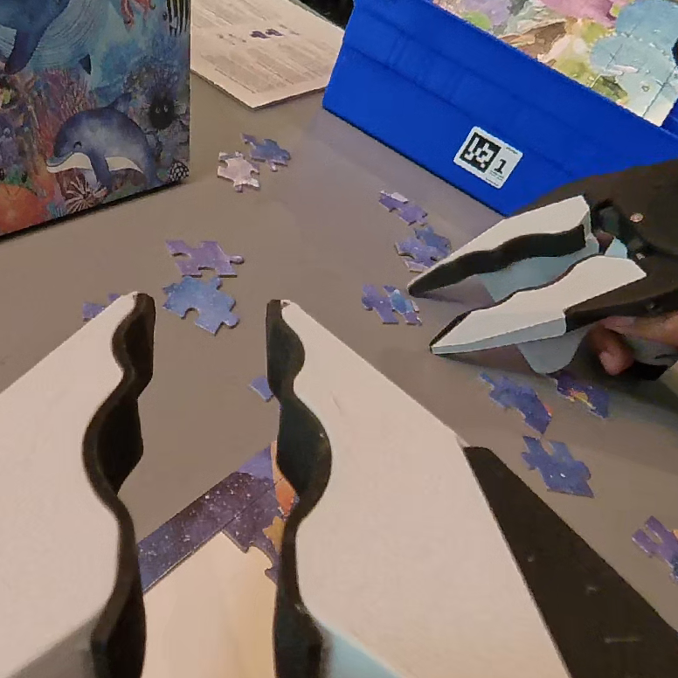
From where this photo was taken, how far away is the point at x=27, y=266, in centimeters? 29.3 centimeters.
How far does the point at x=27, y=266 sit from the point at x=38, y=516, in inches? 9.7 inches.
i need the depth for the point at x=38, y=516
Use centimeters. 7.7 centimeters.
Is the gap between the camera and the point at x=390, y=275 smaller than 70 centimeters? Yes.
